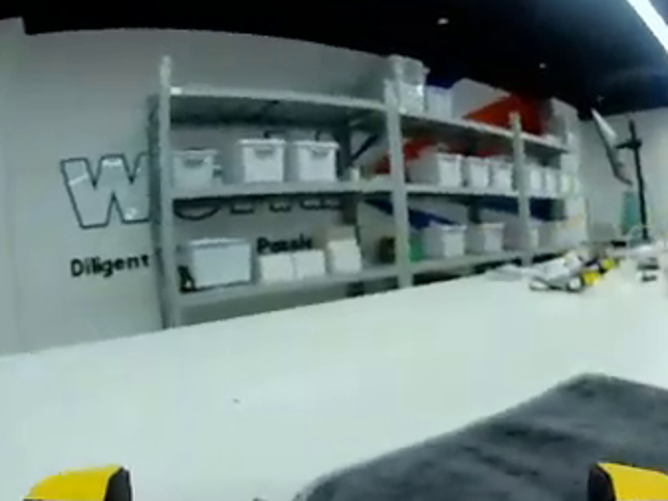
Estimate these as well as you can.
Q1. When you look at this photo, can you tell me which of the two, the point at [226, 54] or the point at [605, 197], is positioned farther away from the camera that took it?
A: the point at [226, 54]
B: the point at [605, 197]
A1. B: the point at [605, 197]

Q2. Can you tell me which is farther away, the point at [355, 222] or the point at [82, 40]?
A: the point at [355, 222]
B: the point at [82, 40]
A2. A: the point at [355, 222]

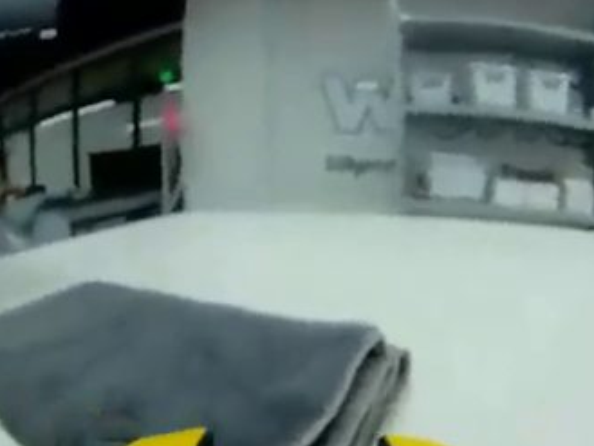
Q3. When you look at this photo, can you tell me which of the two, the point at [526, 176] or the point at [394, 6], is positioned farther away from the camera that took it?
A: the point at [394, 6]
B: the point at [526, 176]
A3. B: the point at [526, 176]

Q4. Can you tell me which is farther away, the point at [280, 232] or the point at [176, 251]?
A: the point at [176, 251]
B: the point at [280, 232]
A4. B: the point at [280, 232]

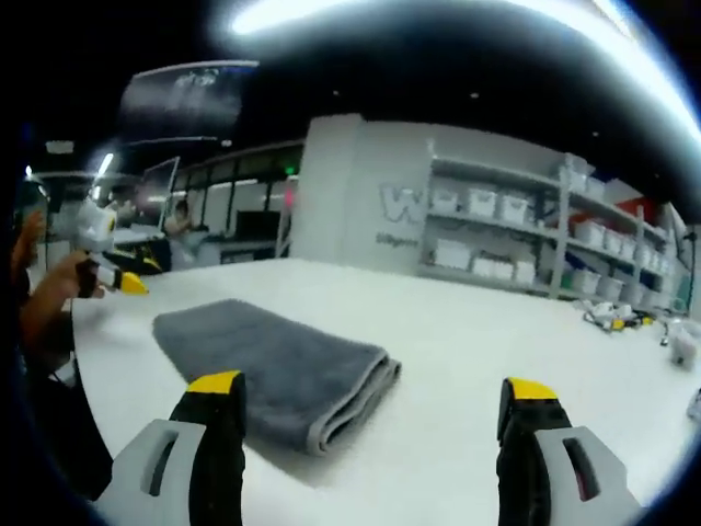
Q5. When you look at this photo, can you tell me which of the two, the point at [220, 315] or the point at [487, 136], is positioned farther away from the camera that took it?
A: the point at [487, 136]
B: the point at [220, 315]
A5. A: the point at [487, 136]

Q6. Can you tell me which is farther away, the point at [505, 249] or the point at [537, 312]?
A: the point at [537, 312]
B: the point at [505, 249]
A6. B: the point at [505, 249]

